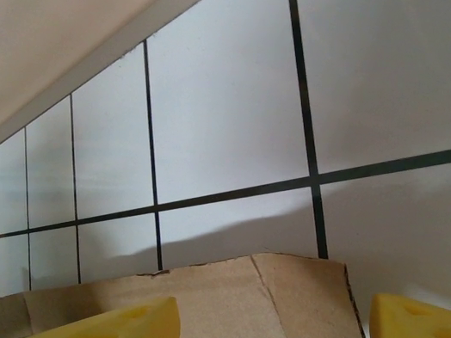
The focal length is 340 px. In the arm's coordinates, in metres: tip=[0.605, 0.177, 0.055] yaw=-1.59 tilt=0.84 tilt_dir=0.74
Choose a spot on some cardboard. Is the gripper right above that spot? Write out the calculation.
Cardboard: at (269, 321)
Spot straight below the gripper: (333, 291)
Offset right in the image ~ -0.031 m
Offset up in the image ~ -0.015 m
Image right, in the arm's axes = (cos(yaw), sin(yaw)) = (cos(-1.59), sin(-1.59)) = (-0.019, -1.000)
Image up, in the arm's axes = (-sin(yaw), cos(yaw)) = (1.000, -0.019)
Move = offset right * image right + offset up * image up = -0.031 * (-0.019, -1.000) + (-0.015) * (1.000, -0.019) = (-0.014, 0.031) m
Target = tip + move = (0.605, 0.177) + (-0.014, 0.031) = (0.591, 0.208) m
Length of the move = sqrt((-0.014)**2 + 0.031**2) = 0.034 m
Lined up (within 0.02 m)? 0.034 >= 0.02, so no
